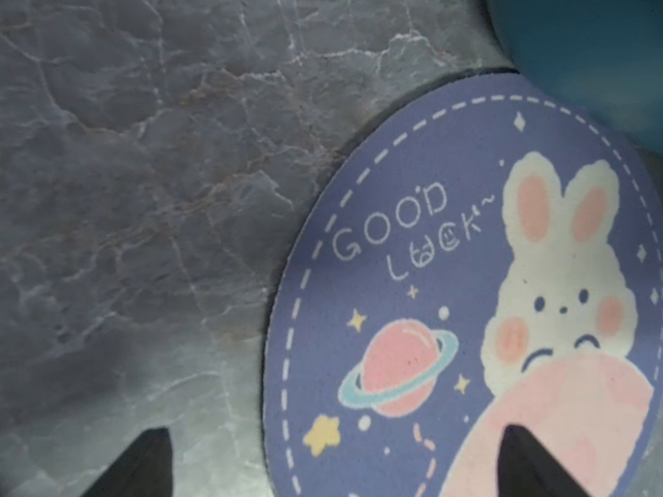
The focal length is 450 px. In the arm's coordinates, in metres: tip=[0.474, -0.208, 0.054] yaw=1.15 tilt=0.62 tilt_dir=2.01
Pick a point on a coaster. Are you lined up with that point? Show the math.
Coaster: at (462, 332)
Where the gripper would land, going straight down: (275, 397)
Offset right in the image: about 0.064 m
Offset up in the image: about 0.010 m
Image right, in the arm's axes = (cos(yaw), sin(yaw)) = (cos(1.15), sin(1.15)) = (0.408, 0.913)
Image up, in the arm's axes = (-sin(yaw), cos(yaw)) = (-0.913, 0.408)
Move = offset right * image right + offset up * image up = 0.064 * (0.408, 0.913) + 0.010 * (-0.913, 0.408) = (0.017, 0.063) m
New position = tip + move = (0.474, -0.208) + (0.017, 0.063) = (0.491, -0.145) m
Distance to move = sqrt(0.017^2 + 0.063^2) = 0.065 m
Lined up (within 0.02 m)? 0.065 >= 0.02, so no
